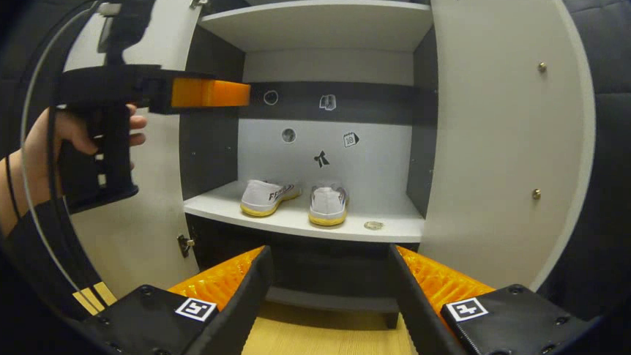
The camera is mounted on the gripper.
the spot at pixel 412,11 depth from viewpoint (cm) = 29.0
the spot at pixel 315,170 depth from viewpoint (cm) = 63.5
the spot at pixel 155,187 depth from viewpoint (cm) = 34.6
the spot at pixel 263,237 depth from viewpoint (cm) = 67.2
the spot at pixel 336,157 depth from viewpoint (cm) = 61.8
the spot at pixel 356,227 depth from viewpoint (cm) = 39.0
